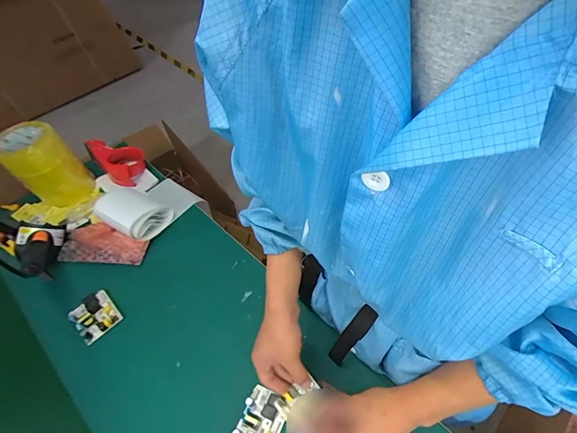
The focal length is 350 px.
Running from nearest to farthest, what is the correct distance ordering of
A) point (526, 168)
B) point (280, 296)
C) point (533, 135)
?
point (533, 135), point (526, 168), point (280, 296)

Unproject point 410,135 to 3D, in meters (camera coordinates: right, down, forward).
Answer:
(0.068, -0.045, 0.181)

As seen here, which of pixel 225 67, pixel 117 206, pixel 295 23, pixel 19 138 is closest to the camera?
pixel 295 23

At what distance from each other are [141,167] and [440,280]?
0.818 meters

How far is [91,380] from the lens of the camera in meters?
0.637

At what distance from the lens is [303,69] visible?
237 mm

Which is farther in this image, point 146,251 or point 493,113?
point 146,251

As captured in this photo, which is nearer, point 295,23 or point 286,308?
point 295,23

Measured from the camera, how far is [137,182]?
2.966 feet

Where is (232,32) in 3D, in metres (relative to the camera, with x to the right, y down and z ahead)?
(-0.036, -0.124, 0.233)

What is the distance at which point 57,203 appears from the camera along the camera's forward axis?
90.8 centimetres

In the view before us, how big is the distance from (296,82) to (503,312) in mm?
207

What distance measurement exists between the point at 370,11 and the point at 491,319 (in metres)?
0.201

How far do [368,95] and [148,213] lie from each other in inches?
24.82

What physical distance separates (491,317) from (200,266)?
0.614 m

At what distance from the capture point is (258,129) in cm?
28.3

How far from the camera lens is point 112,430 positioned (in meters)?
0.611

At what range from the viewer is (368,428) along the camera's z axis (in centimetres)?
43.5

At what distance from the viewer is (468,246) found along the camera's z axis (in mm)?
228

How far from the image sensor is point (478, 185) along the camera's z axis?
21.5 cm

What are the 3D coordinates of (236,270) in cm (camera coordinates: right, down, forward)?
(-9.8, 10.7, 73.0)

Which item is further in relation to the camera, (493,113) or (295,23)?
(295,23)

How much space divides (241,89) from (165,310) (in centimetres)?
53.9
